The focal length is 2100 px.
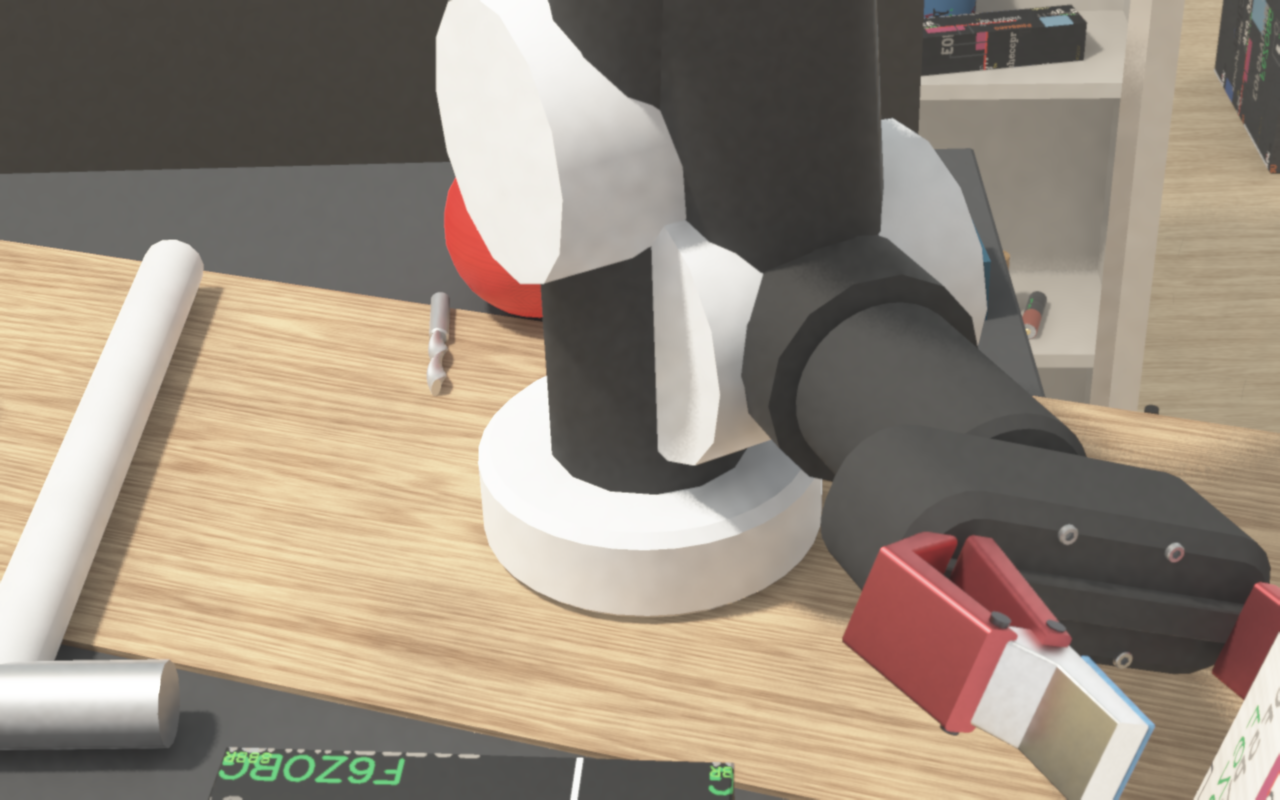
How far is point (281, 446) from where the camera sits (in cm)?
78.6

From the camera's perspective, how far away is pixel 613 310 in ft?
2.153

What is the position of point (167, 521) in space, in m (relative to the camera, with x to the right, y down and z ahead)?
(-0.168, 0.043, 0.748)

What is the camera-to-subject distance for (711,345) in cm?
62.4

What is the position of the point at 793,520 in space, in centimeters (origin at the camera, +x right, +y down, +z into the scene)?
(5.1, 4.0, 69.7)

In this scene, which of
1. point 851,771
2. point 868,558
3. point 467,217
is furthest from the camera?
point 467,217

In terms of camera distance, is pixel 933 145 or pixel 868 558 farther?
pixel 933 145

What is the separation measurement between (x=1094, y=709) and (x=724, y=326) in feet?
0.716

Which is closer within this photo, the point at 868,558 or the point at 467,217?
the point at 868,558

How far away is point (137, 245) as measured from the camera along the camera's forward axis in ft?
3.046

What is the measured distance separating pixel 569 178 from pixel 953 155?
1.360 ft

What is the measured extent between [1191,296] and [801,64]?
221.3 centimetres

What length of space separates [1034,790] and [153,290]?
0.411 meters

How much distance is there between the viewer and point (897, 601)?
46.3 centimetres

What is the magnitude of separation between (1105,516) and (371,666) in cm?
26.4

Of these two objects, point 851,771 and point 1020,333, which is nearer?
point 851,771

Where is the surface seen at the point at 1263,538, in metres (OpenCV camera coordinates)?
(0.214, 0.047, 0.720)

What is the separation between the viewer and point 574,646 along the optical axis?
0.683 m

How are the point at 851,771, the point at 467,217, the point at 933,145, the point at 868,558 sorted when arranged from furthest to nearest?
the point at 933,145
the point at 467,217
the point at 851,771
the point at 868,558

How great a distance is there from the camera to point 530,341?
84.4 centimetres

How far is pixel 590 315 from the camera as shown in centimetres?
66.1

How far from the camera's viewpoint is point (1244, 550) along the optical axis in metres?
0.536

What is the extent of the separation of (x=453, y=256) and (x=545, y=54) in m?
0.249
